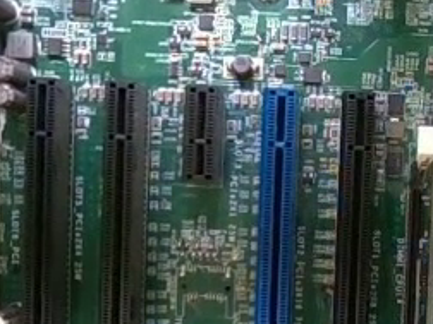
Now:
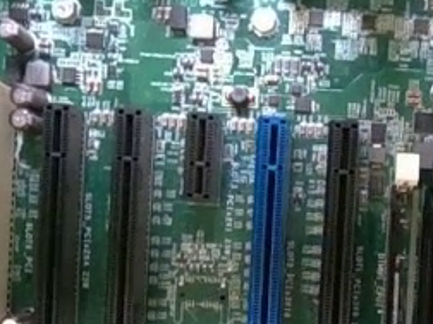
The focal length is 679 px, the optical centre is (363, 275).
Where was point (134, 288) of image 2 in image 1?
[131, 280]
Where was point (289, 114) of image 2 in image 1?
[298, 85]
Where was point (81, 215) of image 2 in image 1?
[71, 200]
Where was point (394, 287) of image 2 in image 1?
[416, 274]
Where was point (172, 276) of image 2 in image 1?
[172, 266]
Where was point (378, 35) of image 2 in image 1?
out of view
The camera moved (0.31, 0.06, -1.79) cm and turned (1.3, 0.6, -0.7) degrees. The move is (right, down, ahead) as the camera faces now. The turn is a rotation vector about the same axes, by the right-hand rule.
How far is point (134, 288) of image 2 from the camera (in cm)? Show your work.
Match in image 1: (131, 280)
Lens distortion: small
Corrected for the turn = (131, 280) rotated by (-1.3, -0.6, 0.7) degrees = (123, 293)
Disparity in x = 123 - 134 = -11 px
Pixels from centre = 123 - 363 = -240 px
Depth = (focal length · move right - pixels from centre · move ahead) / disparity = (679 · 0.31 - (-240) · (-1.79)) / (-11) = (210.49 - 429.6) / (-11) = -219.11 / (-11) = 19.9 cm
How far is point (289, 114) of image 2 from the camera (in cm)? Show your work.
Match in image 1: (298, 85)
Lens distortion: small
Corrected for the turn = (298, 85) rotated by (-1.3, -0.6, 0.7) degrees = (293, 101)
Disparity in y = 101 - 114 = -13 px
Pixels from centre = 101 - 275 = -174 px
Depth = (focal length · move down - pixels from centre · move ahead) / disparity = (679 · 0.06 - (-174) · (-1.79)) / (-13) = (40.74 - 311.46) / (-13) = -270.72 / (-13) = 20.8 cm
